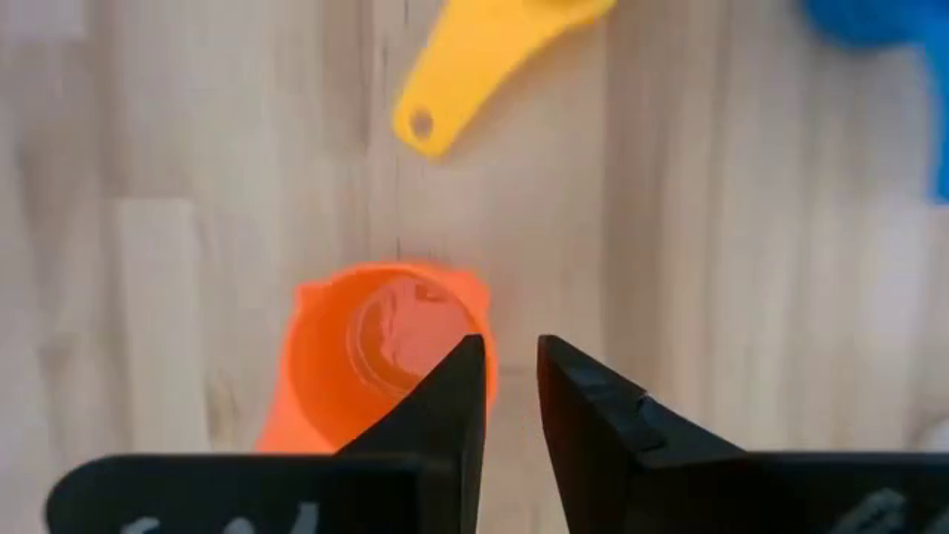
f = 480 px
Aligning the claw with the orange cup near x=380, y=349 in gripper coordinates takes 5.5 centimeters left and 6.5 centimeters down.
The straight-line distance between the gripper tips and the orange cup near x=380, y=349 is 14.1 centimeters.
